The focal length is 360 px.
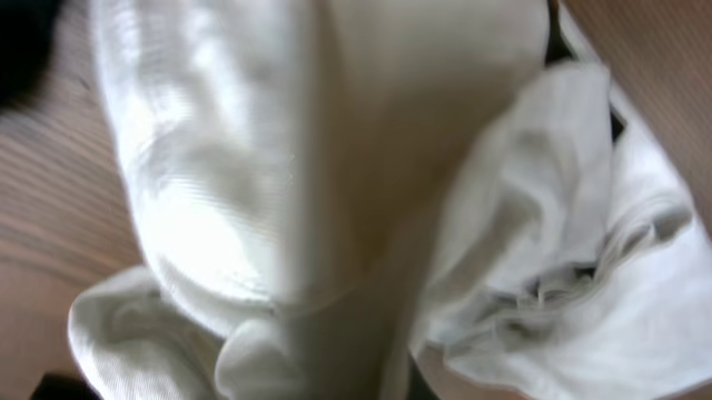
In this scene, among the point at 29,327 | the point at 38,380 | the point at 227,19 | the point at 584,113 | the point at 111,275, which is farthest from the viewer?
the point at 38,380

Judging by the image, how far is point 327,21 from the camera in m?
0.131

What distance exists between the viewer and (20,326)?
0.778 feet

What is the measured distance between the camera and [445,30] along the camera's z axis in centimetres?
13.6

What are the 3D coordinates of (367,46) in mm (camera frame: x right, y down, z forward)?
(4, -60, 138)

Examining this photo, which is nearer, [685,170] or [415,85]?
[415,85]

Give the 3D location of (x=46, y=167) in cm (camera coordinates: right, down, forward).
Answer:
(-14.4, -1.6, 16.6)

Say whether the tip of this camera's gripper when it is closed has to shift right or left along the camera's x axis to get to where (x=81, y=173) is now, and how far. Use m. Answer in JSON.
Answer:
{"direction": "left", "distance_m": 0.129}

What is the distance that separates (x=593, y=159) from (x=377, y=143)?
104 millimetres

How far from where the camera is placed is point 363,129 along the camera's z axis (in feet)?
0.520

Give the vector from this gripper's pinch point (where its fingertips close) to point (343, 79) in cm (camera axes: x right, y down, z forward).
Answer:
(-0.5, -8.3, 4.9)

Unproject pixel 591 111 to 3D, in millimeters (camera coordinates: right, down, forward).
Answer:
(102, -39, 156)

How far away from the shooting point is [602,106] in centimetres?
15.6

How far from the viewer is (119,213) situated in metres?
0.185

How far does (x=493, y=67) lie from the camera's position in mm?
145

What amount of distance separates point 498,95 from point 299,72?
0.083 m

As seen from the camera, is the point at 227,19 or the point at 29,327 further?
the point at 29,327

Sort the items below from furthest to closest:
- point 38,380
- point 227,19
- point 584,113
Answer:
point 38,380
point 584,113
point 227,19

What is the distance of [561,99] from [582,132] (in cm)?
2.2

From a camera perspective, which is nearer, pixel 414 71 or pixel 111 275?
pixel 414 71

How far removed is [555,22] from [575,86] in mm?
28

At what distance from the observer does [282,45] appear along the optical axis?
0.445 feet

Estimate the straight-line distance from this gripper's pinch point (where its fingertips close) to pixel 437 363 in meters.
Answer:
0.192

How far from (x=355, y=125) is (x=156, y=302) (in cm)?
16.8

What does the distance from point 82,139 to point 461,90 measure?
166mm

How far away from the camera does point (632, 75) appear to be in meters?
0.155

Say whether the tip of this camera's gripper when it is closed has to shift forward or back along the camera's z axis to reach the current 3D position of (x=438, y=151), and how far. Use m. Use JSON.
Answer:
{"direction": "forward", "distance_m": 0.073}
